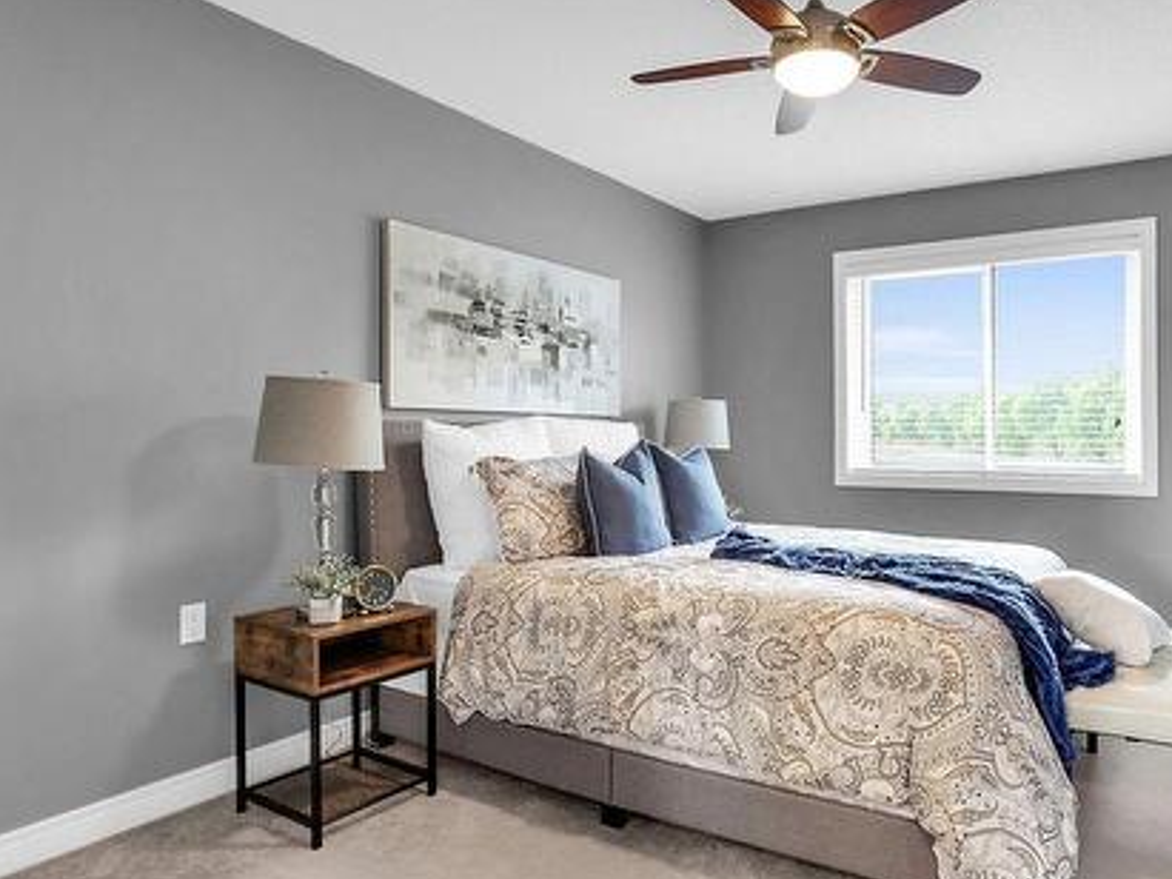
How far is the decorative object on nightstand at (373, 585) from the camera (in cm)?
282.9
